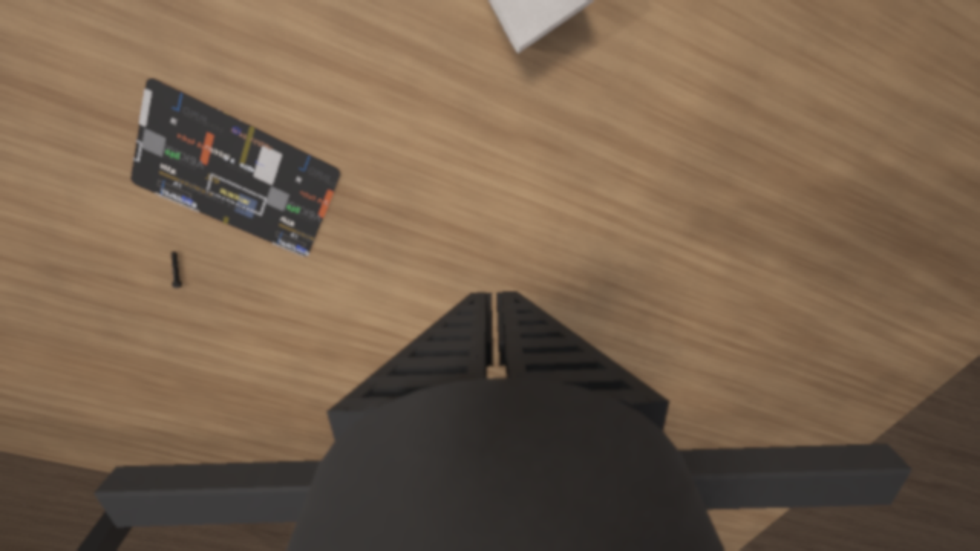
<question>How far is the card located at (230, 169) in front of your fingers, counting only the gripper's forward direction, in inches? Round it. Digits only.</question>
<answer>4</answer>
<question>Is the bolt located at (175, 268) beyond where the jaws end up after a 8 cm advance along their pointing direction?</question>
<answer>Yep.</answer>
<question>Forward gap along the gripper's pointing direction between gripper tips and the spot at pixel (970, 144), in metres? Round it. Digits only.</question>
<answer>0.11</answer>
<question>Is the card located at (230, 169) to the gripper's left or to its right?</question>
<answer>left</answer>
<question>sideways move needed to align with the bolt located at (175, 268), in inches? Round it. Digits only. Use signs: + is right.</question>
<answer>-6</answer>
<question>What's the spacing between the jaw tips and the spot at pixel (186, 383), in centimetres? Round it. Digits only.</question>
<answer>25</answer>
